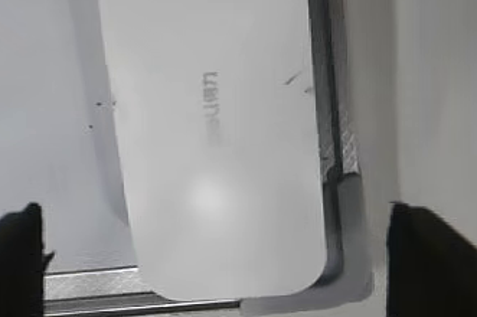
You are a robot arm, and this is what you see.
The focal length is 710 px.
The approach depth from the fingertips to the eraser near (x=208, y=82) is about 9.5 centimetres.
